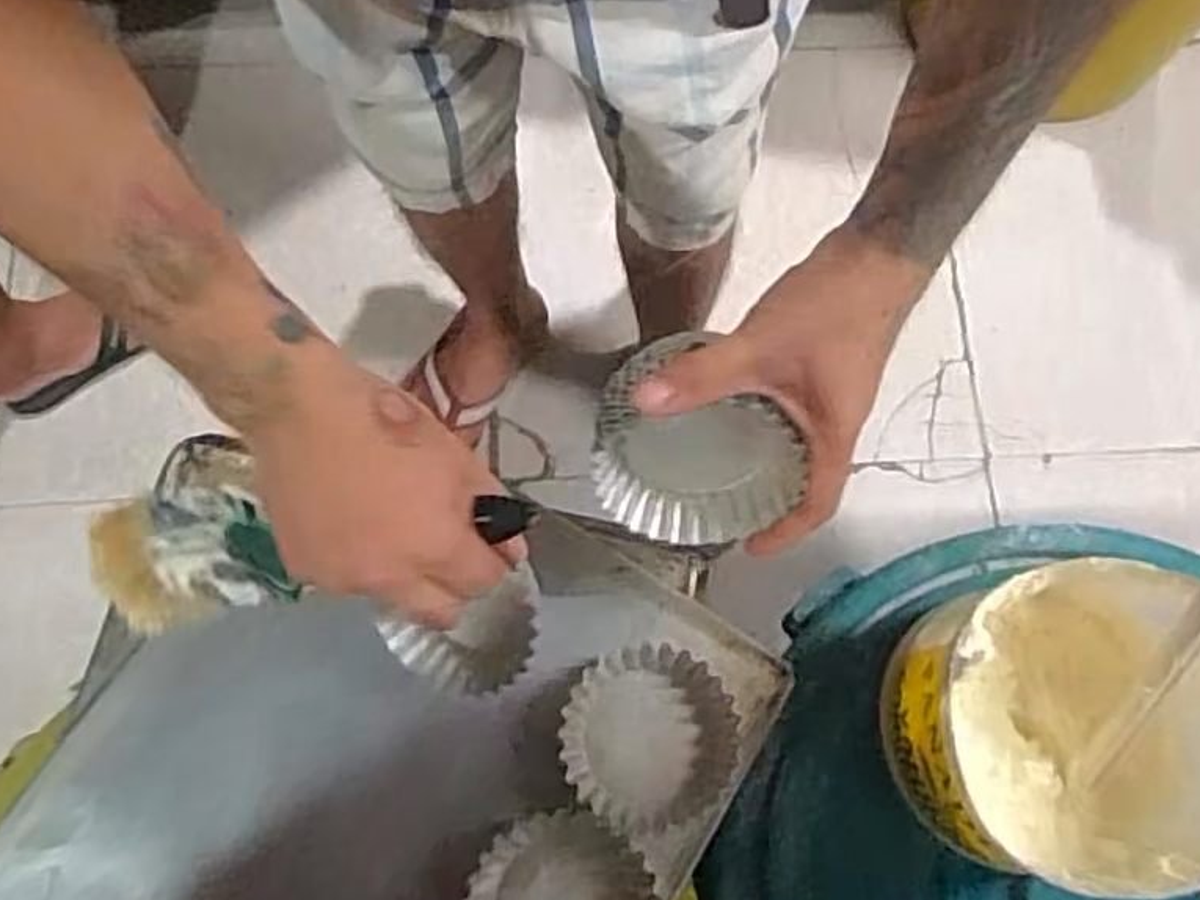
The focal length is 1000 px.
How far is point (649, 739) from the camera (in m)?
0.554
